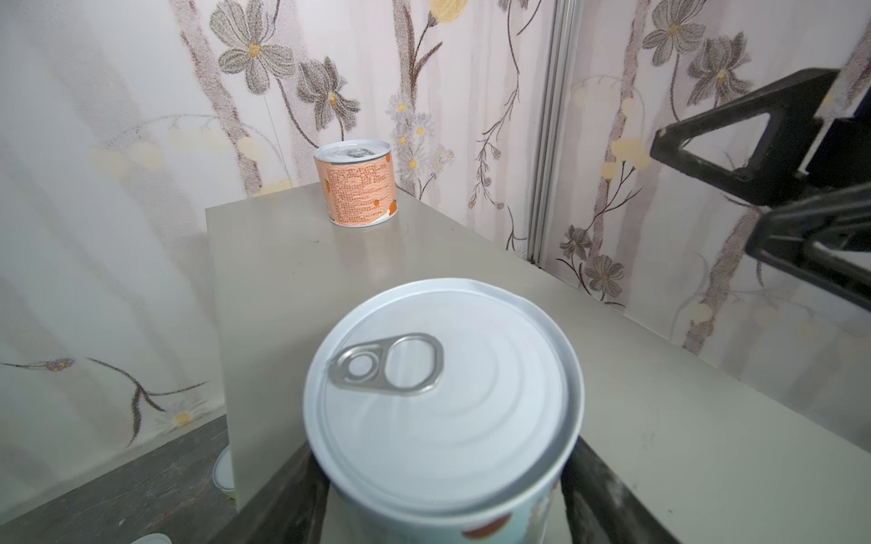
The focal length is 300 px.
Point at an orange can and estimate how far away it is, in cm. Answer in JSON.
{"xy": [355, 167], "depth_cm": 27.5}
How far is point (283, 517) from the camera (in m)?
0.069
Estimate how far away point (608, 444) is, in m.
0.128
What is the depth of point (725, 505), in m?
0.109
